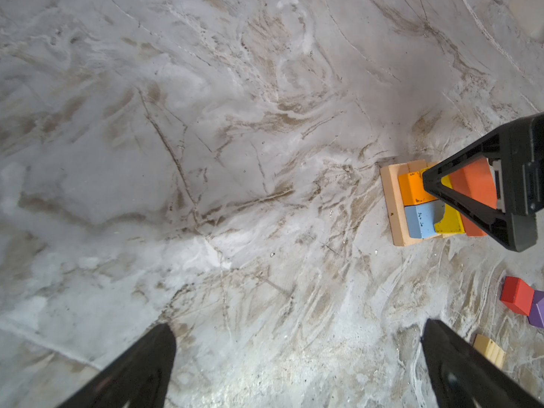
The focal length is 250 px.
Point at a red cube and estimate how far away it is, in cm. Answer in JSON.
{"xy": [518, 294], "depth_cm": 29.1}
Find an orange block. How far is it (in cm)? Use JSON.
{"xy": [415, 196], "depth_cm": 23.7}
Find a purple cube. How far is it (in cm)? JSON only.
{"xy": [543, 316], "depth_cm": 30.3}
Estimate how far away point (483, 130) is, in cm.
32.8
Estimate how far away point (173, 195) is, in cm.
19.1
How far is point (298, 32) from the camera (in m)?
0.25
